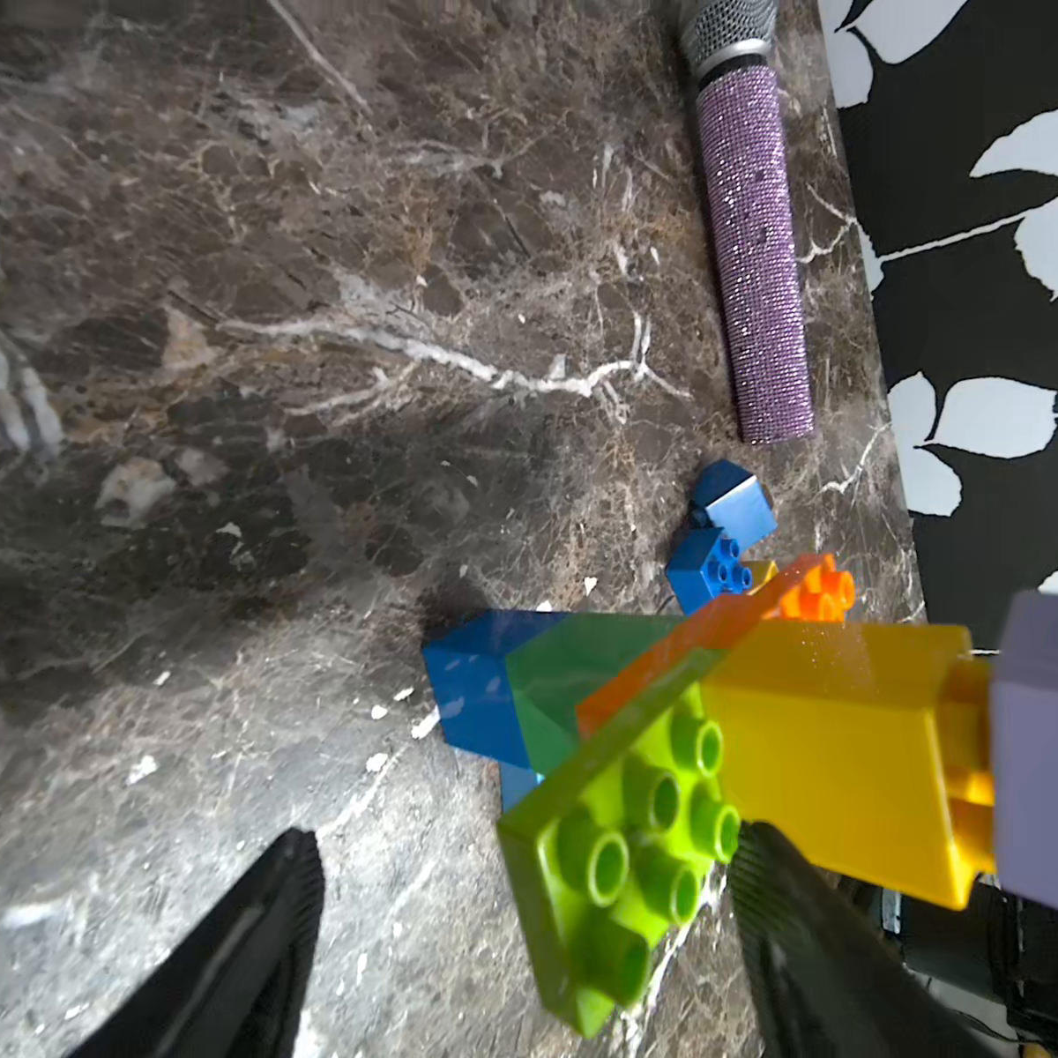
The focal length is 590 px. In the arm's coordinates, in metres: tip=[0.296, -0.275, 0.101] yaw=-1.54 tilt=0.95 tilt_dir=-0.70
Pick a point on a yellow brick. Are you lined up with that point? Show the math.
Yellow brick: at (840, 742)
Spot straight below the gripper: (518, 848)
Gap right in the picture ≈ 0.038 m
Gap up in the picture ≈ 0.015 m
Picture right, in the arm's axes = (cos(yaw), sin(yaw)) = (cos(-1.54), sin(-1.54)) = (0.031, -1.000)
Picture up, in the arm's axes = (-sin(yaw), cos(yaw)) = (1.000, 0.031)
Move = gap right * picture right + gap up * picture up = 0.038 * (0.031, -1.000) + 0.015 * (1.000, 0.031) = (0.016, -0.038) m
Goal = tip + move = (0.296, -0.275) + (0.016, -0.038) = (0.312, -0.313) m
Distance to move = sqrt(0.016^2 + (-0.038)^2) = 0.041 m
Lined up (within 0.02 m)? 0.041 >= 0.02, so no
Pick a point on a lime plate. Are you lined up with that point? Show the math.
Lime plate: at (621, 851)
Spot straight below the gripper: (518, 848)
Gap right in the picture ≈ 0.009 m
Gap up in the picture ≈ 0.001 m
Picture right, in the arm's axes = (cos(yaw), sin(yaw)) = (cos(-1.54), sin(-1.54)) = (0.031, -1.000)
Picture up, in the arm's axes = (-sin(yaw), cos(yaw)) = (1.000, 0.031)
Move = gap right * picture right + gap up * picture up = 0.009 * (0.031, -1.000) + 0.001 * (1.000, 0.031) = (0.001, -0.009) m
Goal = tip + move = (0.296, -0.275) + (0.001, -0.009) = (0.297, -0.284) m
Distance to move = sqrt(0.001^2 + (-0.009)^2) = 0.009 m
Lined up (within 0.02 m)? 0.009 < 0.02, so yes
